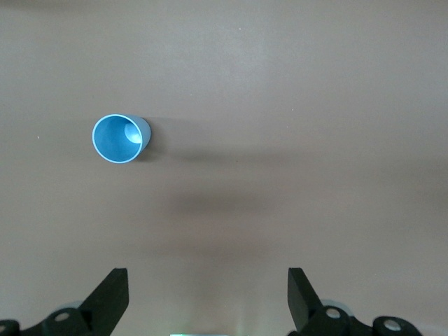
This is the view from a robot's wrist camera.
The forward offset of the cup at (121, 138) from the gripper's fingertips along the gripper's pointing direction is 35 cm.
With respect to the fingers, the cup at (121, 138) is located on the left.
